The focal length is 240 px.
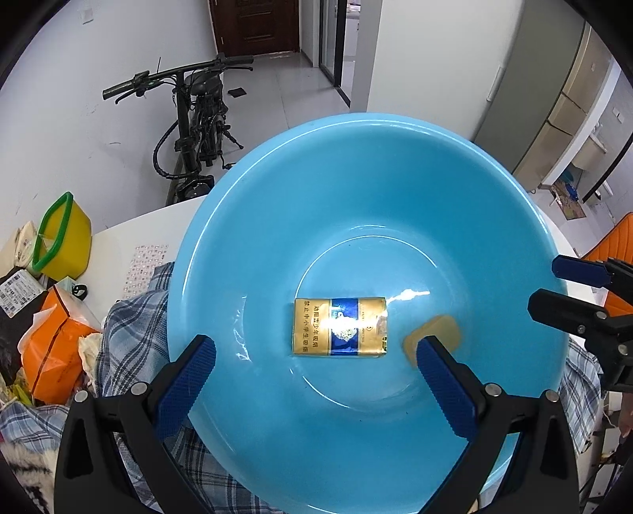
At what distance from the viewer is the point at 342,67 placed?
68.41 inches

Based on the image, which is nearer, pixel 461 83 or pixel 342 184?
pixel 342 184

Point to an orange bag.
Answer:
(55, 348)

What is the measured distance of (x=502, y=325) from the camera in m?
0.183

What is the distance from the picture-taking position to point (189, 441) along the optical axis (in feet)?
0.513

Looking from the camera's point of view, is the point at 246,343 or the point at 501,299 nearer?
the point at 246,343

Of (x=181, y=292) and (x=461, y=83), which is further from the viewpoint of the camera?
(x=461, y=83)

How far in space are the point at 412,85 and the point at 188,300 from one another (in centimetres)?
160.7

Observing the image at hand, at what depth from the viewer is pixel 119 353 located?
5.13 inches

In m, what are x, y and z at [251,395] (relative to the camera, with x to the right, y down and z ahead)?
(-0.044, 0.086, 0.143)

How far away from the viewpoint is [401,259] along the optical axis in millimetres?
250

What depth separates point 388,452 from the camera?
0.152 m

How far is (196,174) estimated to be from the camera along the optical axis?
76.6cm

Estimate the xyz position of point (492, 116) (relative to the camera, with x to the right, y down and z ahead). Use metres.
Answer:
(1.277, -1.092, 1.146)

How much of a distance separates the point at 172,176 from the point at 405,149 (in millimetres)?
800

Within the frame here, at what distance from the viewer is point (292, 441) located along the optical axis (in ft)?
0.454

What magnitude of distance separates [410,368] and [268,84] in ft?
9.119

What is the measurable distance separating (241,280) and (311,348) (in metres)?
0.088
